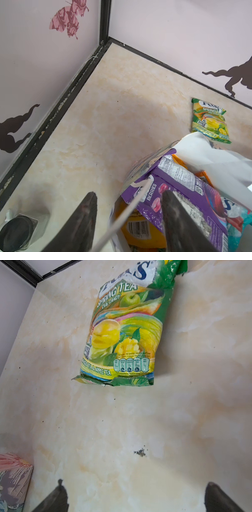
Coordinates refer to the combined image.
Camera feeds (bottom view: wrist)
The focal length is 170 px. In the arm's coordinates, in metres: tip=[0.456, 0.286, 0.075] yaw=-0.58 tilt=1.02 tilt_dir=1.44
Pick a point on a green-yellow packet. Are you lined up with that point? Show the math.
Green-yellow packet: pixel (127, 333)
Going straight down, the gripper lands at: (173, 486)
Gap right in the picture ≈ -0.018 m
Gap up in the picture ≈ 0.130 m
Picture right, in the arm's axes = (cos(yaw), sin(yaw)) = (cos(-0.58), sin(-0.58)) = (0.836, -0.548)
Picture up, in the arm's axes = (-sin(yaw), cos(yaw)) = (0.548, 0.836)
Move = gap right × picture right + gap up × picture up = -0.018 × (0.836, -0.548) + 0.130 × (0.548, 0.836) = (0.056, 0.119) m
Target = tip + move = (0.456, 0.286) + (0.056, 0.119) = (0.512, 0.405) m
Length of the move = √(0.056² + 0.119²) = 0.132 m
Lined up (within 0.02 m)? 0.132 ≥ 0.02, so no
